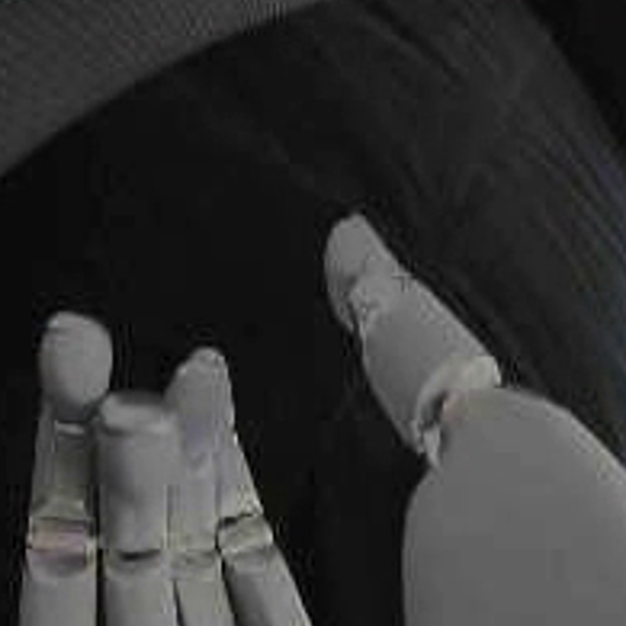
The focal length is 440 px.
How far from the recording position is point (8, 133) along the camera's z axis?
0.251 meters

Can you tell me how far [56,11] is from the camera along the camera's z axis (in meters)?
0.224

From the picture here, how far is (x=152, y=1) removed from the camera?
0.984 ft

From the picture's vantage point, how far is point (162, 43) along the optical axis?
0.352 m

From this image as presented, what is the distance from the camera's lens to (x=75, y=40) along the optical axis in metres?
0.257
